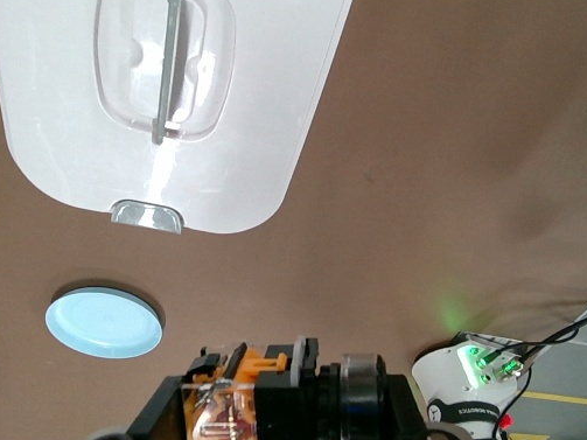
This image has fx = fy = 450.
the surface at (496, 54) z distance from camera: 494 millimeters.
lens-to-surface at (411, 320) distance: 815 millimeters.
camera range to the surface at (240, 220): 444 millimeters.
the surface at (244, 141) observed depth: 391 millimeters.
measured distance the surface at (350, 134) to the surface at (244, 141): 203 millimeters.
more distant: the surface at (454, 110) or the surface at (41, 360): The surface at (41, 360).
